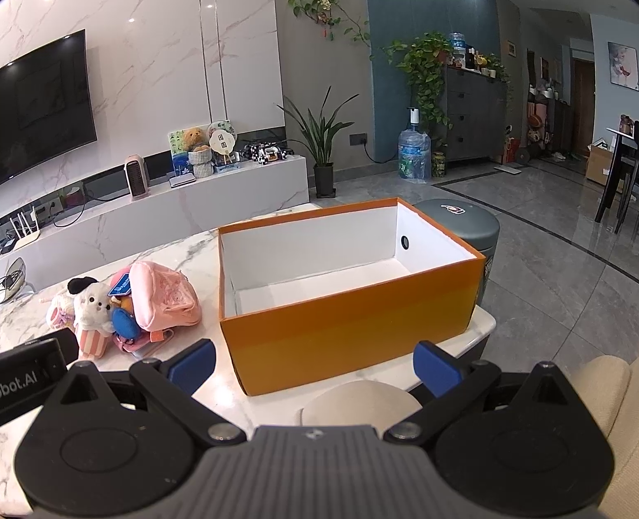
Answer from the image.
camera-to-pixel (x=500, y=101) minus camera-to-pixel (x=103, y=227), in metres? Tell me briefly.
Measured from the camera, pixel (x=500, y=101) sits behind pixel (x=103, y=227) by 1.14 metres.

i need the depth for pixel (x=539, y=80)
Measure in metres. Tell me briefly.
Pixel (x=539, y=80) appears at a camera distance of 3.31 metres.

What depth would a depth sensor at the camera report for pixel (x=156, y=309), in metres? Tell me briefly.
Relative to the camera, pixel (x=156, y=309) sits at a depth of 0.33 metres.

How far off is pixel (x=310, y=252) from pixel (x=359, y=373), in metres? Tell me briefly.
A string stretched from pixel (x=359, y=373) to pixel (x=310, y=252) would measure 0.22 metres.

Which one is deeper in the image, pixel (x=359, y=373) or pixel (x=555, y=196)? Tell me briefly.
For pixel (x=555, y=196) versus pixel (x=359, y=373), the deeper object is pixel (x=555, y=196).

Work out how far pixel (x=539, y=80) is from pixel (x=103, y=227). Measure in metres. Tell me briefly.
The Euclidean distance from pixel (x=539, y=80) to pixel (x=103, y=227) measures 5.68 metres.

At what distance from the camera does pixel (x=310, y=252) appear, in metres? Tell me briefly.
The z-distance from the camera to pixel (x=310, y=252) is 0.49 metres.

